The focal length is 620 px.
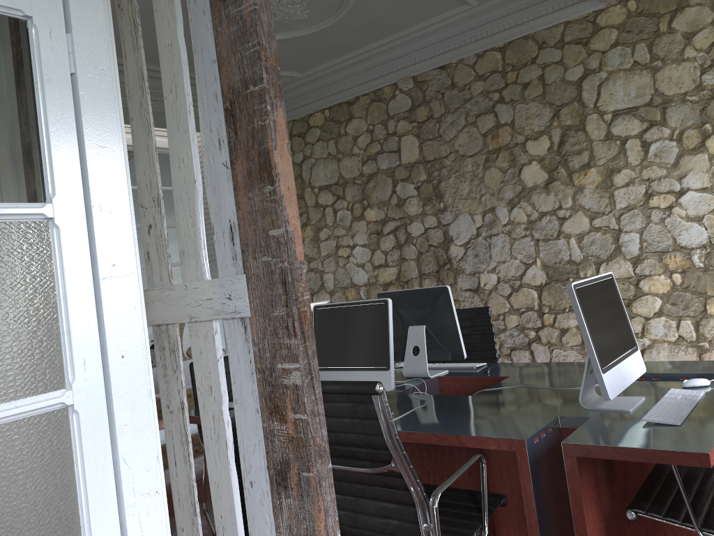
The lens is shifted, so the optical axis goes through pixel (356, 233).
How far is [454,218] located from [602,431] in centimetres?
266

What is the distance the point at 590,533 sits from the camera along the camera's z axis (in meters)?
1.95

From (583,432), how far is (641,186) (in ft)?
7.18

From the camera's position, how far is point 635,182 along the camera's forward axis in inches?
149

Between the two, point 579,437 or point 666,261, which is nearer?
point 579,437

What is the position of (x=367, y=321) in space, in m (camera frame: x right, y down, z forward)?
(0.05, 0.41, 2.90)

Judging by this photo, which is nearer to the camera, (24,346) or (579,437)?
(24,346)

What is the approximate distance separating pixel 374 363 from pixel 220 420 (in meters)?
1.13

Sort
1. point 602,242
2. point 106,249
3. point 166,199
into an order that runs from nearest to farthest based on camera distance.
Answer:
1. point 106,249
2. point 602,242
3. point 166,199

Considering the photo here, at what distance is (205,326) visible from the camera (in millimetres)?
1854

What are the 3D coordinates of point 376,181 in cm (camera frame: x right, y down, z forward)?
(16, -42, 501)

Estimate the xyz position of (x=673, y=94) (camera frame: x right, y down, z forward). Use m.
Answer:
(1.86, -0.82, 3.63)

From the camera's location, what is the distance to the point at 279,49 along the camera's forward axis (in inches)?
174

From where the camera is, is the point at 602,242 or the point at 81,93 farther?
the point at 602,242

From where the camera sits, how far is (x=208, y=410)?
1859mm

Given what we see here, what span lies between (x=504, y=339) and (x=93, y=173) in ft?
11.2

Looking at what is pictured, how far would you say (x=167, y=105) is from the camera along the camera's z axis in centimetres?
193

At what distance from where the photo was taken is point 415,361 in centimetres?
338

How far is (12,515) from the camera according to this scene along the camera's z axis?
4.25 ft

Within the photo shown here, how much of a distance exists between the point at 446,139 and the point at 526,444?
2902 millimetres

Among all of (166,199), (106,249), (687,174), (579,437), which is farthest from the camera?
(166,199)

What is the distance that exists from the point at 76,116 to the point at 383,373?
5.82 feet

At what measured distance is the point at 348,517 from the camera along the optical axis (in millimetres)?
2110
